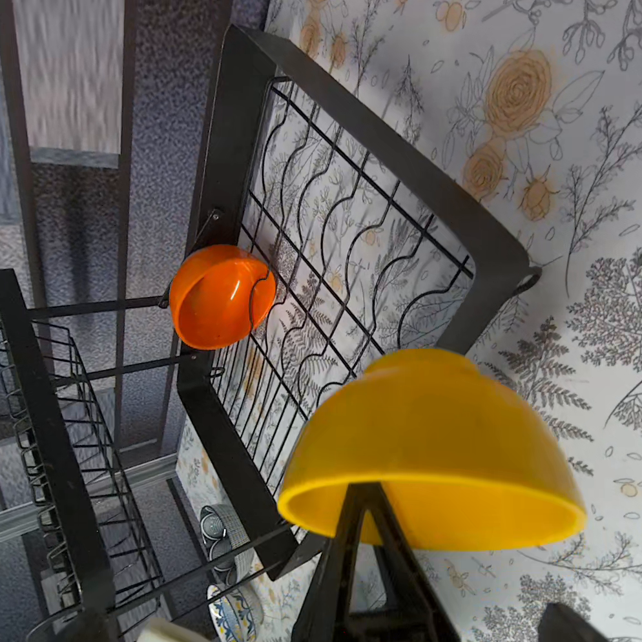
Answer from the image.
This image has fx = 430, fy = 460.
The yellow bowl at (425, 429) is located 7.2 centimetres from the end effector's fingertips.
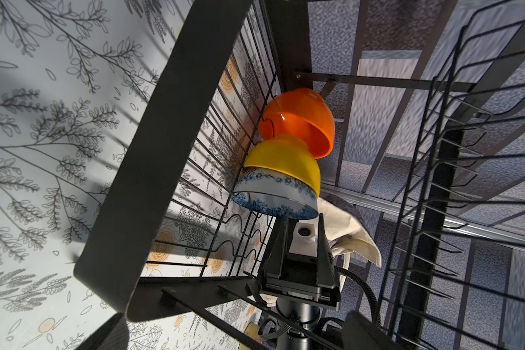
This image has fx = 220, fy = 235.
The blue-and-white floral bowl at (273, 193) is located 16.4 centimetres from the end effector's fingertips.
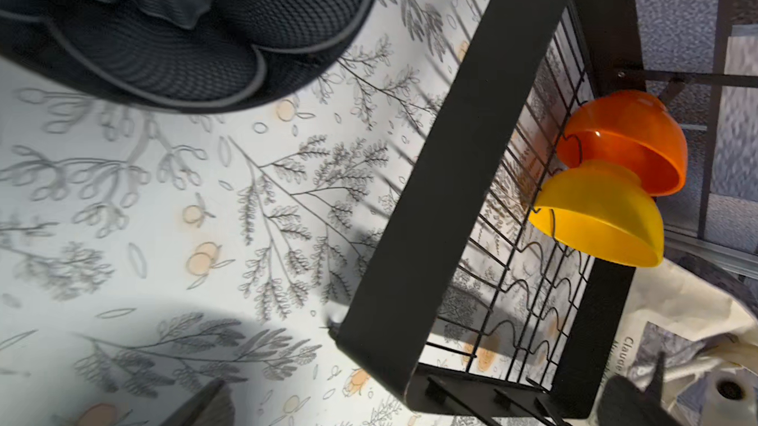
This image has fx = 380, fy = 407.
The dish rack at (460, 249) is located 7.8 centimetres from the end effector's fingertips.
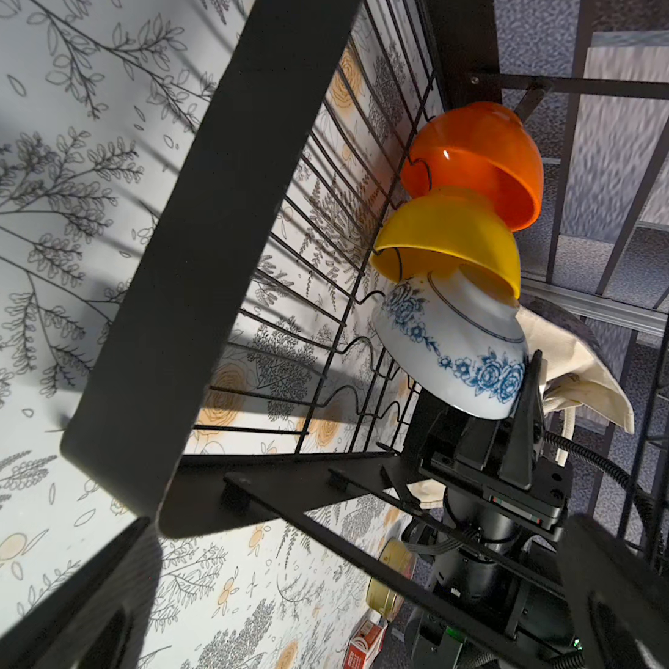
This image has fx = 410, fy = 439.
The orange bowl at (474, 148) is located 23.4 centimetres from the end effector's fingertips.
